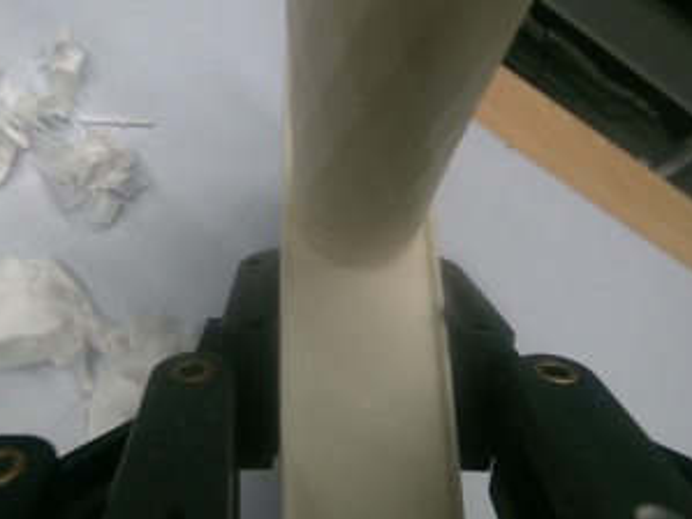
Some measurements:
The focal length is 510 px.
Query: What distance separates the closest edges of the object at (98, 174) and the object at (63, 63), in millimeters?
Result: 11 millimeters
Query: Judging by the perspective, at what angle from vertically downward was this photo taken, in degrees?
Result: 37°
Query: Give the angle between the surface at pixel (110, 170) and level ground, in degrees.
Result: 1°
